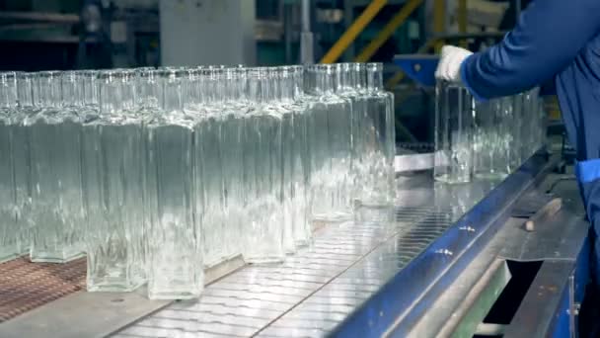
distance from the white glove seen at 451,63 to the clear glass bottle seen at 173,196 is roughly 0.95 meters
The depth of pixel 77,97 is 1.97 meters.
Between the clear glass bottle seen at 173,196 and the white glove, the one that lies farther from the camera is the white glove.
